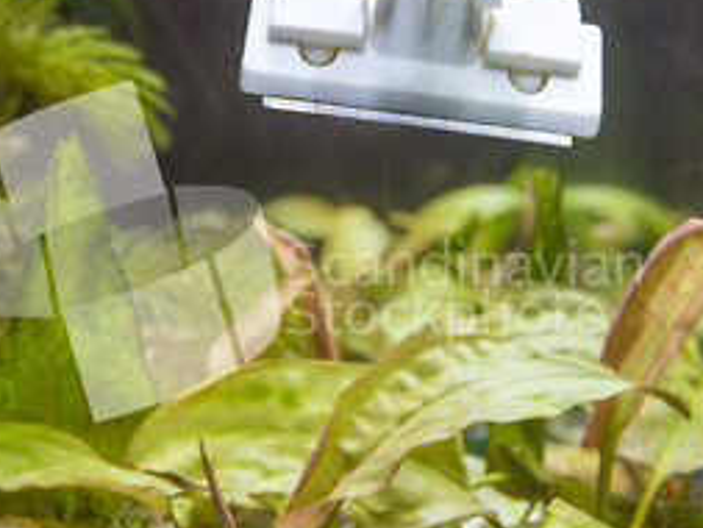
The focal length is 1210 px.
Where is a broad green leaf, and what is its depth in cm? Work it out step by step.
Location: (434, 409)
Edges: (282, 523), (601, 365)
Apparent size = √((601 - 282)² + (523 - 365)²) = 356 px
Physical size ≈ 7.3 cm
Depth = focal length × physical size / apparent size = 1210 × 7.3 / 356 = 24.8 cm
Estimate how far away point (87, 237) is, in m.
0.29
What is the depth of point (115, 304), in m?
0.29
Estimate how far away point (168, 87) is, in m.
0.29
